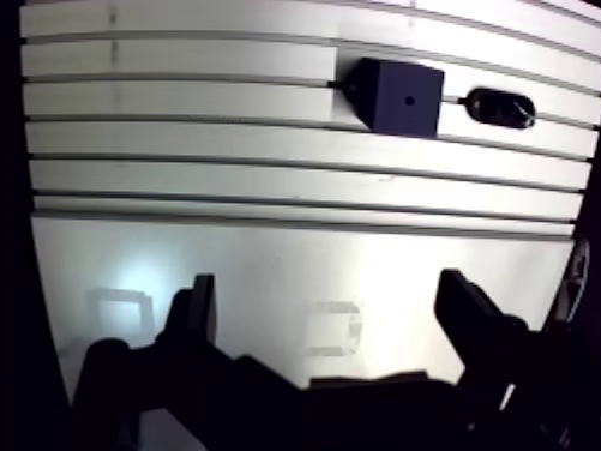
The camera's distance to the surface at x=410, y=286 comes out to 634 mm.
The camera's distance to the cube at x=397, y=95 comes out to 463 mm.
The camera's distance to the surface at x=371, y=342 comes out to 669 mm.
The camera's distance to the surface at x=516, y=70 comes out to 538 mm.
